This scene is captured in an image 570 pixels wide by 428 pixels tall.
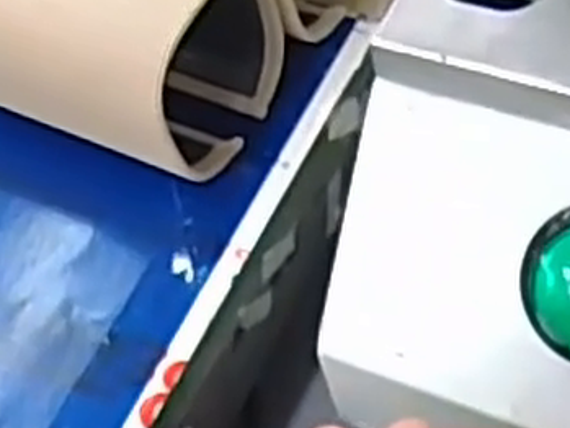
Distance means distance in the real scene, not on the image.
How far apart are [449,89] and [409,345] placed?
3.04 inches

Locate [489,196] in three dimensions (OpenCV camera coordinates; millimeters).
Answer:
(57, -5, 340)

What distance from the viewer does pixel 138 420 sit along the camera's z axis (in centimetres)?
36.3

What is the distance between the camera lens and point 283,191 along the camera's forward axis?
0.407m

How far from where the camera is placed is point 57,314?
1.373 ft

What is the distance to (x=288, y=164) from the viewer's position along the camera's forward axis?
1.348 ft

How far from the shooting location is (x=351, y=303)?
1.211 ft

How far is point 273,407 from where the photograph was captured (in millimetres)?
430

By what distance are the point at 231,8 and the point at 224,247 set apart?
0.277ft

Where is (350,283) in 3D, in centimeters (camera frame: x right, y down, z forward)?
(2.0, 2.1, 36.9)

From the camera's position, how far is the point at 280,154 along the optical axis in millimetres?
413

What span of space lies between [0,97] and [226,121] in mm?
83

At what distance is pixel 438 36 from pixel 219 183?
0.331 ft

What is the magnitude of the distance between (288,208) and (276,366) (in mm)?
58

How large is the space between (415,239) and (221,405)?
3.65 inches

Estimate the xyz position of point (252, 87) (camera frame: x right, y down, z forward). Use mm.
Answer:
(-11, -44, 424)

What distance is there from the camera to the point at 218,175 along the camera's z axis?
0.406 meters

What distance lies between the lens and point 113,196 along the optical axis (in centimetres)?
41.9
